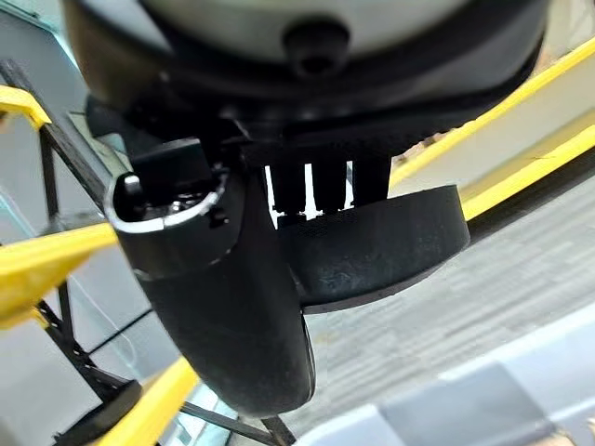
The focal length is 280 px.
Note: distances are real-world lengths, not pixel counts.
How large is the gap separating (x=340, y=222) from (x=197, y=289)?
0.162 ft

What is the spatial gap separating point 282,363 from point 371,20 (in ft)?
0.250

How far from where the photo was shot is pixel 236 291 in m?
0.064

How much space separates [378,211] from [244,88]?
0.064m

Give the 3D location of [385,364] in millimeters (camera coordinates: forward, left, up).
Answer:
(1081, -347, -520)

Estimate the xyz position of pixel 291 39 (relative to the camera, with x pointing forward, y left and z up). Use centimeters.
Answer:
(4.3, 0.1, 2.9)

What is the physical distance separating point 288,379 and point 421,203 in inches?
3.01

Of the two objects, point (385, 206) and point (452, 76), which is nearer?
point (452, 76)

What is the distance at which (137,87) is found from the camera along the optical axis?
0.162 ft

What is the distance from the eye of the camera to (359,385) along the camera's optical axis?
42.33 inches

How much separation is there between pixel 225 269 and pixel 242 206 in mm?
14

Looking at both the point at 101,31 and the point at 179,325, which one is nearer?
the point at 101,31

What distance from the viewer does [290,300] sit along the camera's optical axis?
0.074 metres

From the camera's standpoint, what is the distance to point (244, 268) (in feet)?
0.207

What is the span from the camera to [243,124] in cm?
5.6

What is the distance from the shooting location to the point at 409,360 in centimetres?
101.6

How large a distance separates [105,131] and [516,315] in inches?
45.34

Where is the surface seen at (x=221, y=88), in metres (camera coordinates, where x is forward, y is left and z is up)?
(0.049, 0.013, 0.024)

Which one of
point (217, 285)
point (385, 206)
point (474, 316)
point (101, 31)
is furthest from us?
point (474, 316)

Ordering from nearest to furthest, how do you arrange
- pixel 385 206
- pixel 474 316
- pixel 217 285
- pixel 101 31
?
1. pixel 101 31
2. pixel 217 285
3. pixel 385 206
4. pixel 474 316

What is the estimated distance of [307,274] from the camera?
8.6cm

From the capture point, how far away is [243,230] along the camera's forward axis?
0.061m

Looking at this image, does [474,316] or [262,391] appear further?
[474,316]
